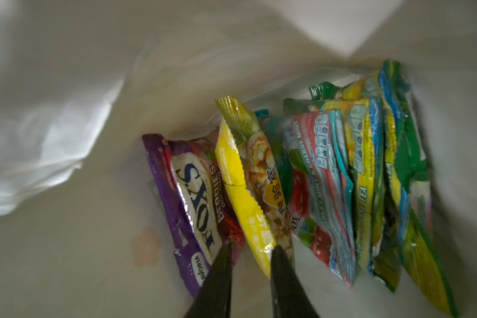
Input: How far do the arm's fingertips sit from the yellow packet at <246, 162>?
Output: Approximately 54 millimeters.
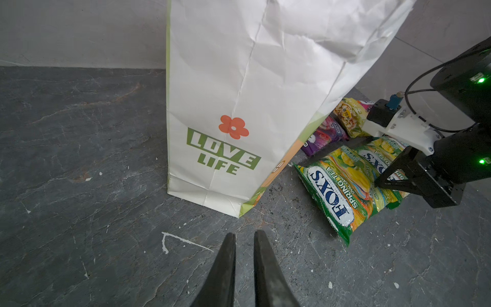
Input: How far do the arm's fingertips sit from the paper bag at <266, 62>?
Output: Approximately 97 millimeters.
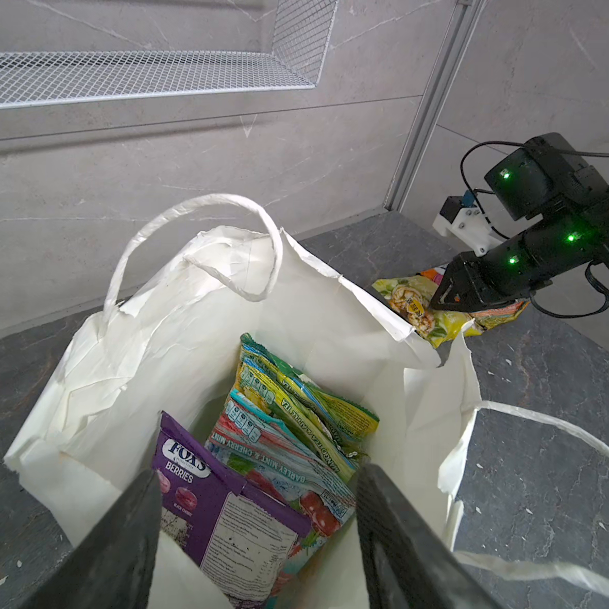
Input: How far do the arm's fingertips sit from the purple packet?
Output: Approximately 187 millimeters.
